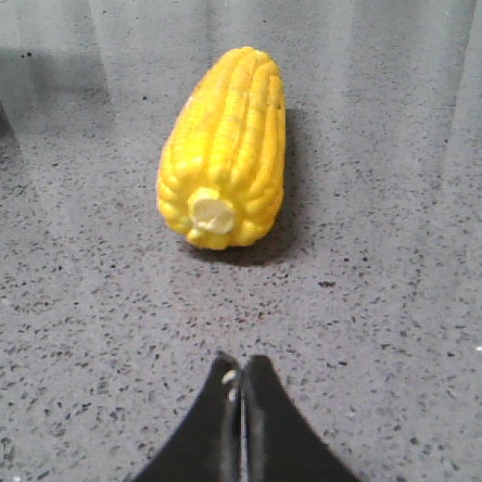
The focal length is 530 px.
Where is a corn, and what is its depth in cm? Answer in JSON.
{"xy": [219, 184], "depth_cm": 19.2}
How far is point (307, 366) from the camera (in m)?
0.173
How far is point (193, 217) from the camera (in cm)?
20.1
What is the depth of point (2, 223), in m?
0.245
